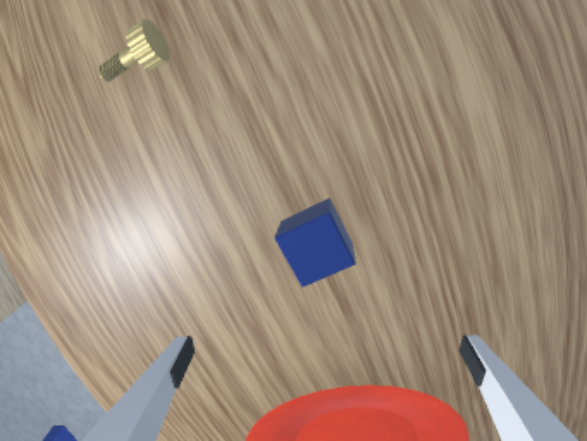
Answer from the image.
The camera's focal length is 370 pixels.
Q: The cube at pixel <315, 243> — depth?
A) 18.4 cm
B) 5.8 cm
C) 3.2 cm
D) 10.3 cm
A: A
Q: Depth estimate for the point at <105, 186>, please.
A) 11.6 cm
B) 22.0 cm
A: B
Q: Range to the bolt at pixel <142, 47>?
A) 27.0 cm
B) 70.9 cm
C) 16.6 cm
D) 43.7 cm
A: C
Q: What distance separates the point at <555, 307> from the camera?
A) 38.8 cm
B) 21.5 cm
C) 70.1 cm
A: B
Q: Which object, the point at <549, 61> or the point at <16, 95>, has more distance to the camera?
A) the point at <549, 61>
B) the point at <16, 95>
A: B
Q: how far is the bolt at pixel <142, 47> from the cube at pixel <315, 243> in real life
A) 13.8 cm
B) 8.0 cm
A: A
